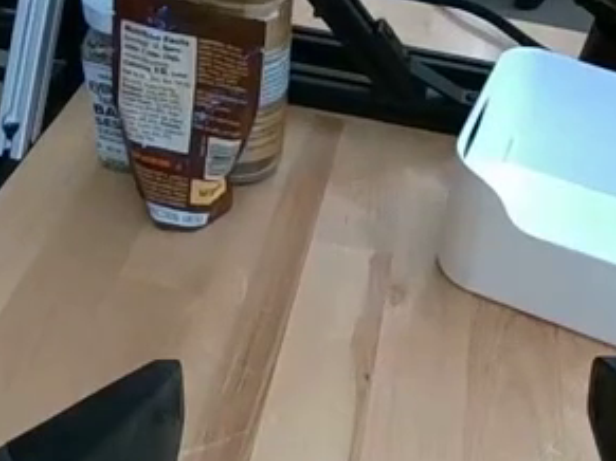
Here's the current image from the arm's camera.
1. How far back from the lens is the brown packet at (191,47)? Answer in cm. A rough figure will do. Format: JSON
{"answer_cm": 33}
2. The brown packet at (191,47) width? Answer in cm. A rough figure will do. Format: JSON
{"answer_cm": 7}
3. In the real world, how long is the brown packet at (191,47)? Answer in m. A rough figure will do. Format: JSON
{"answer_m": 0.12}
